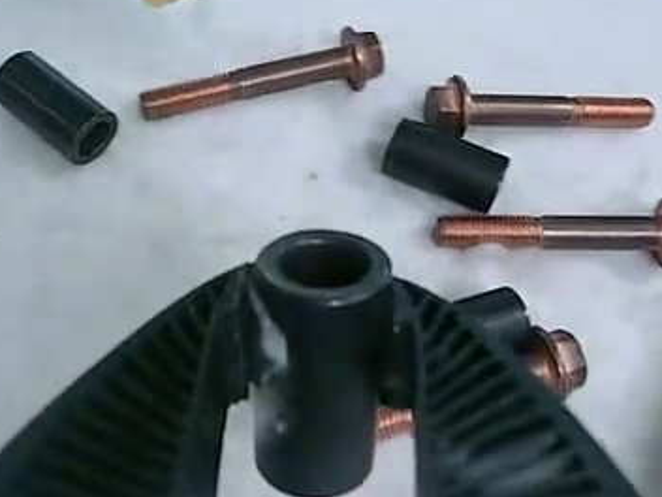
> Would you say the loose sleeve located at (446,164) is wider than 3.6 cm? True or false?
false
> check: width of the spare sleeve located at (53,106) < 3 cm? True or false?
true
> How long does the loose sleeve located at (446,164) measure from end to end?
about 3.3 cm
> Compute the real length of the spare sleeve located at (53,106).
about 3.5 cm
